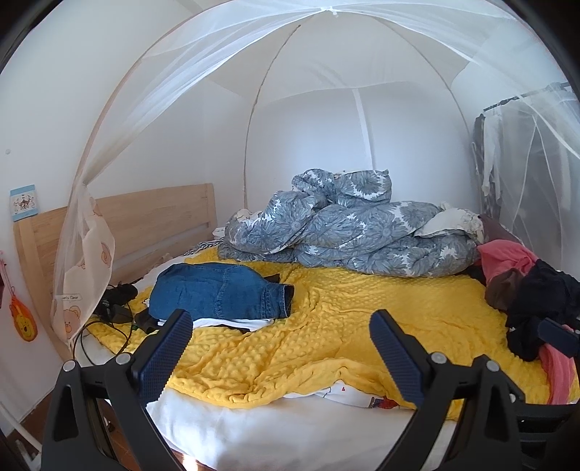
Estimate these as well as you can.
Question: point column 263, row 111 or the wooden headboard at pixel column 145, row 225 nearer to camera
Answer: The wooden headboard at pixel column 145, row 225

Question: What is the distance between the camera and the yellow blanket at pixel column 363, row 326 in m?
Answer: 0.474 metres

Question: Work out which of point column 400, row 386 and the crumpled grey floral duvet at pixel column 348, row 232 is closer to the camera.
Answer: Point column 400, row 386

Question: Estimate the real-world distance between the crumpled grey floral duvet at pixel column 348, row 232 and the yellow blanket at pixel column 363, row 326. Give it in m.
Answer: 0.327 metres

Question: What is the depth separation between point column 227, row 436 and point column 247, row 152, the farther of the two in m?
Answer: 1.183 metres

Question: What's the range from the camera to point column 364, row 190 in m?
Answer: 0.754 metres

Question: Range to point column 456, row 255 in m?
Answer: 0.606 metres

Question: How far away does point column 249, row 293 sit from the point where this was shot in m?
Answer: 0.532 metres

